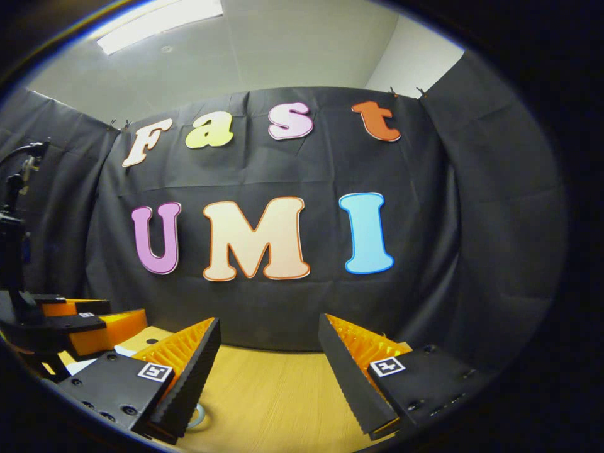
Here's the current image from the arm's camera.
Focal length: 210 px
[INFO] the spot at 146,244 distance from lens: 60.2 cm
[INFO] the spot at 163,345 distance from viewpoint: 7.5 cm
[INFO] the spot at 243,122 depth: 74.3 cm
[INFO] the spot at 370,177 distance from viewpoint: 69.6 cm
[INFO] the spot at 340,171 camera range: 70.1 cm
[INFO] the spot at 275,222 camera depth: 64.7 cm
